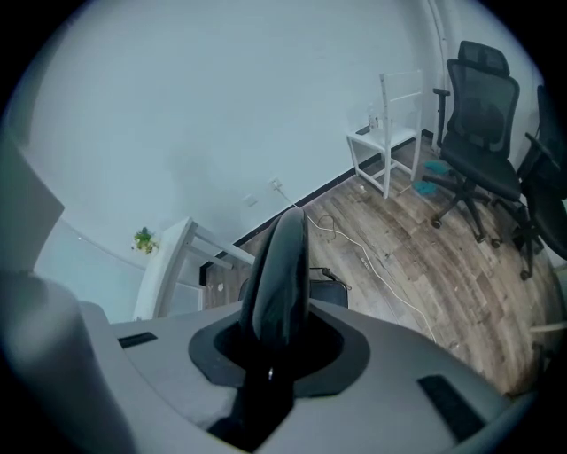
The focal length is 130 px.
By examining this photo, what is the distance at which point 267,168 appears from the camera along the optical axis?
964 millimetres

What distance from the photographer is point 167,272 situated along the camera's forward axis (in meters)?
0.45

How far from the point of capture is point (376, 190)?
1.00m

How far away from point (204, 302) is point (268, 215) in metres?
1.28

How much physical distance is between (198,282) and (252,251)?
852 millimetres

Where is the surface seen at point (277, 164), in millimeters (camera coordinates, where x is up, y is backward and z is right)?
(508, -963, -48)

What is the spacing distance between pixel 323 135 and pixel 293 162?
0.32 m

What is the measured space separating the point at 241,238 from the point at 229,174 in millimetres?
716

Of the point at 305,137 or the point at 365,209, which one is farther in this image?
the point at 365,209

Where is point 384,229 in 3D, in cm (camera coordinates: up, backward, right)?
(0.9, -83.8, 72.8)

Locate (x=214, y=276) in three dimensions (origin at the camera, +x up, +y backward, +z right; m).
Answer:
(-0.556, -1.472, -0.841)

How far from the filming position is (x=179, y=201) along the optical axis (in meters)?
0.92

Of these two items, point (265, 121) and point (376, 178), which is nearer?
point (265, 121)

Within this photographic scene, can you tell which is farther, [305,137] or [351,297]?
[305,137]

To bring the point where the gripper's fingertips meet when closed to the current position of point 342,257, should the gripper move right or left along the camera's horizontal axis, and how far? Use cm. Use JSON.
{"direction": "right", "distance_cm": 42.6}

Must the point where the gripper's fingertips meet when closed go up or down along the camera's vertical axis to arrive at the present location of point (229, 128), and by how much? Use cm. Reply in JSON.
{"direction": "up", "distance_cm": 69.4}

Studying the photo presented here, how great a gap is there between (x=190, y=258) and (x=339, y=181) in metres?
1.91

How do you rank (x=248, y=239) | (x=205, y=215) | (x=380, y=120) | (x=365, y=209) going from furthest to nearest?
(x=248, y=239)
(x=205, y=215)
(x=365, y=209)
(x=380, y=120)

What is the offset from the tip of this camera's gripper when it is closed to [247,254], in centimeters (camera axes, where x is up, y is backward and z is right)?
(-12.6, -84.0, -25.9)

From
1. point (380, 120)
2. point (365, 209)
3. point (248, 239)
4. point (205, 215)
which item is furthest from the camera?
point (248, 239)

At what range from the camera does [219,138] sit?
0.71m

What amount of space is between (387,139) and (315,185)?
0.71 metres

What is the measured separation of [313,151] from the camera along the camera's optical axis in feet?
3.12

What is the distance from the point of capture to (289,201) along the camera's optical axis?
1.25 meters

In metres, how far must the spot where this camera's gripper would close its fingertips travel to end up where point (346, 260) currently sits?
0.91

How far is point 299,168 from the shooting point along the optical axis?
1036 millimetres

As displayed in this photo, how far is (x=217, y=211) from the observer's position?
1.11 m
